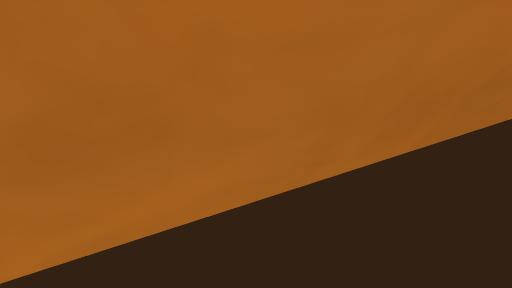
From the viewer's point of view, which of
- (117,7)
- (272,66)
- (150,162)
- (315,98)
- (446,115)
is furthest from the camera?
(446,115)

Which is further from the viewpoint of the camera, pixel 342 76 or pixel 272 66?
pixel 342 76

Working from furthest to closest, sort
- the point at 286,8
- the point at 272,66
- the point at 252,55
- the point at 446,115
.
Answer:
1. the point at 446,115
2. the point at 272,66
3. the point at 252,55
4. the point at 286,8

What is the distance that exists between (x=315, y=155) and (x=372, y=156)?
0.359 metres

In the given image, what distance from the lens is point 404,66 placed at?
0.853m

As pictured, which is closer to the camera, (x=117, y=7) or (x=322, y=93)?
(x=117, y=7)

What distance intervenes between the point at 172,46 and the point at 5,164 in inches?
12.68

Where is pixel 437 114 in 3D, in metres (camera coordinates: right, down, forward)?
(0.598, -0.097, 1.266)

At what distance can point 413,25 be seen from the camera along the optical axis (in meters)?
0.718

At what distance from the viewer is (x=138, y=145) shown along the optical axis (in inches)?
27.17

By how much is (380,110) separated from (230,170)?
1.412ft

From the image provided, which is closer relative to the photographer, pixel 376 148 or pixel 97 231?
pixel 97 231

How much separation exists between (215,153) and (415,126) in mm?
764

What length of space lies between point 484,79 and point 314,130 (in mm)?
594

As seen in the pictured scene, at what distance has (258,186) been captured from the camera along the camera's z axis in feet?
3.802

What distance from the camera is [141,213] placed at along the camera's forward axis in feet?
3.181

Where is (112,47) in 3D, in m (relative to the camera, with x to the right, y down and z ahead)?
(-0.177, -0.119, 0.473)

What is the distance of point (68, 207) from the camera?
785 mm

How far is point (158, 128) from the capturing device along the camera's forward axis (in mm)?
669

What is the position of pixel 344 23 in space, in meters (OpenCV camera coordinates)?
(0.144, -0.196, 0.625)

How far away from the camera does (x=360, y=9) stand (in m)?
0.610

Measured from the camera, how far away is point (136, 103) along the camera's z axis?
58.6cm

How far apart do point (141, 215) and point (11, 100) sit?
0.554 metres
